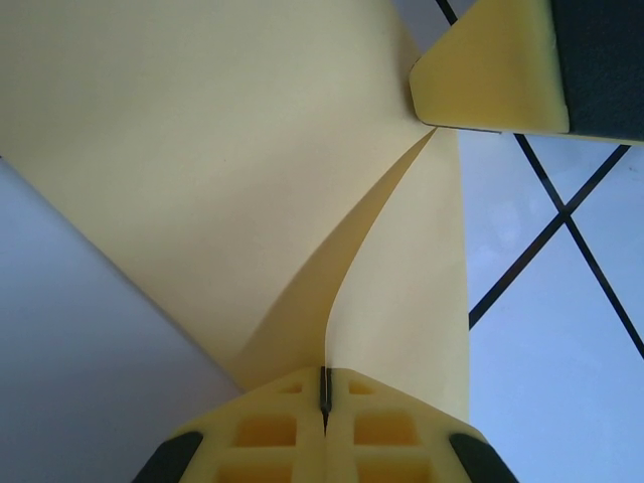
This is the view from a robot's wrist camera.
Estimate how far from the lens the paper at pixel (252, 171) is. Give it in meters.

approximately 0.093 meters

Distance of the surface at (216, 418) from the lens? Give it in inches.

approximately 2.7 inches

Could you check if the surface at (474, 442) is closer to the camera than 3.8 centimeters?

no

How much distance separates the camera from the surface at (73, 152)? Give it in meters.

approximately 0.080 meters

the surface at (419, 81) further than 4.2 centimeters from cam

yes

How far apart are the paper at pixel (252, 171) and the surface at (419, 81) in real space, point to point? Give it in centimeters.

approximately 5.0 centimeters

